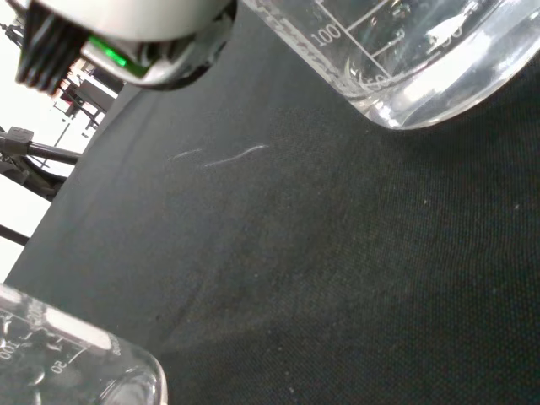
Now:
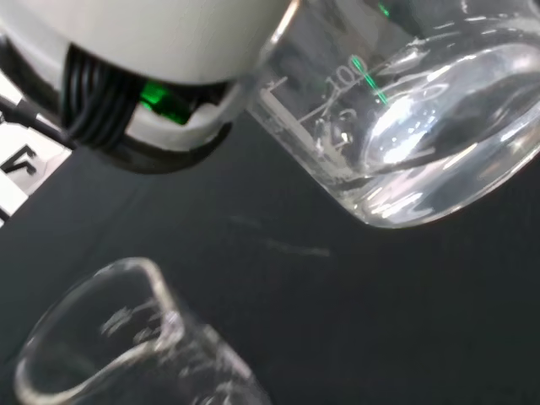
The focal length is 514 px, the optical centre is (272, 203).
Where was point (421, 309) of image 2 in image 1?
[367, 161]
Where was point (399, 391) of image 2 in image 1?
[337, 298]
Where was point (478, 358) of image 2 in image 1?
[455, 196]
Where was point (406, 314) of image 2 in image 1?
[347, 178]
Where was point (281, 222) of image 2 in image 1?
[219, 138]
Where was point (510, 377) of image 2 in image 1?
[513, 207]
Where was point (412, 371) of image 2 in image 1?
[354, 260]
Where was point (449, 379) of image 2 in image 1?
[409, 250]
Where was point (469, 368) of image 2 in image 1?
[440, 219]
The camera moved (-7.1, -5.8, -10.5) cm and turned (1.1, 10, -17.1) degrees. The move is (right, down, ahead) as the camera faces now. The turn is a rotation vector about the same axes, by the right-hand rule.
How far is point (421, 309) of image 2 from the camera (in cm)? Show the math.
Same point in image 1: (367, 161)
Lens distortion: small
Corrected for the turn = (367, 161) rotated by (-1.1, -10, 17.1) degrees = (284, 188)
Parallax in x = 284 - 421 = -137 px
Pixels from centre = 284 - 272 = 12 px
Depth = (focal length * move right - pixels from centre * move ahead) / parallax = (514 * (-7.1) - 12 * (-10.5)) / (-137) = (-3649.4 - (-126)) / (-137) = -3523.4 / (-137) = 25.7 cm
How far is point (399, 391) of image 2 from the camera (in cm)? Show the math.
Same point in image 1: (337, 298)
Lens distortion: small
Corrected for the turn = (337, 298) rotated by (-1.1, -10, 17.1) degrees = (216, 310)
Parallax in x = 216 - 399 = -183 px
Pixels from centre = 216 - 272 = -56 px
Depth = (focal length * move right - pixels from centre * move ahead) / parallax = (514 * (-7.1) - (-56) * (-10.5)) / (-183) = (-3649.4 - 588) / (-183) = -4237.4 / (-183) = 23.2 cm
